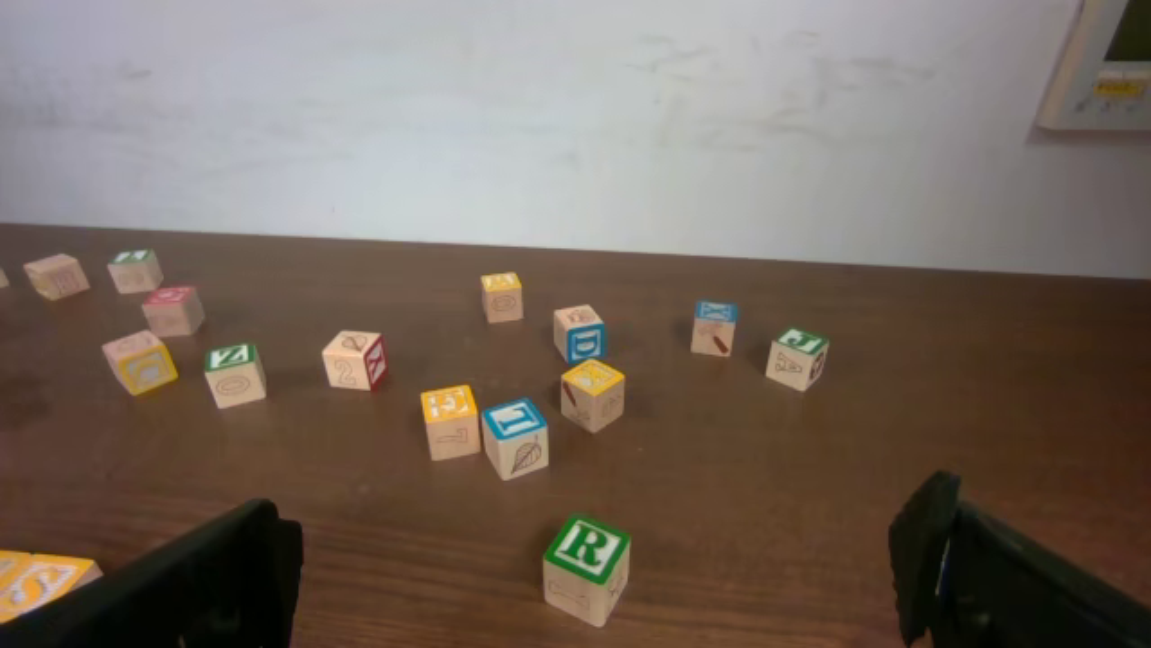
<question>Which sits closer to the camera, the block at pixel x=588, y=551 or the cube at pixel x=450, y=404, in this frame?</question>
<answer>the block</answer>
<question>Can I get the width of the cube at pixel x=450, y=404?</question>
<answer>approx. 29 mm</answer>
